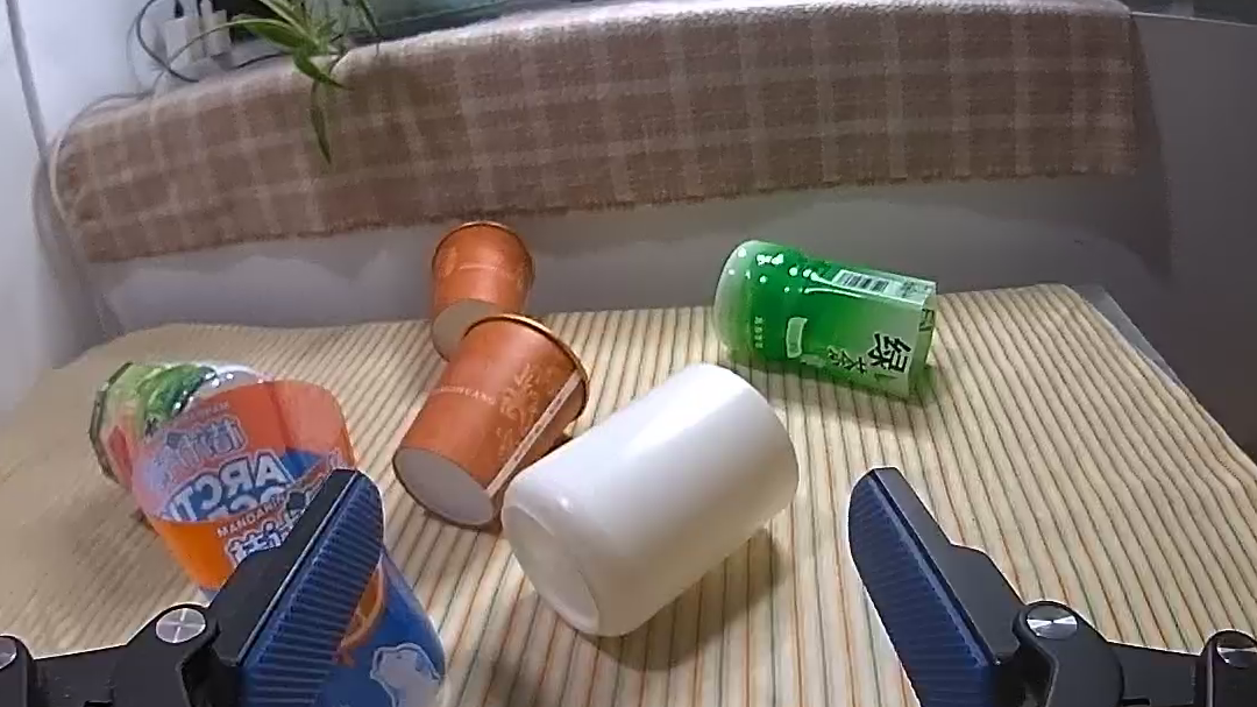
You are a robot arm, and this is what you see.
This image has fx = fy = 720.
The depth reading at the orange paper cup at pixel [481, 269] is 43.8 cm.
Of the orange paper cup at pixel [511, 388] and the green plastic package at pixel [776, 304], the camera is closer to the orange paper cup.
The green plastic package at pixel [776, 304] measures 6.1 cm across.
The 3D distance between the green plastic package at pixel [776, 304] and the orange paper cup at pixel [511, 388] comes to 14.8 cm.
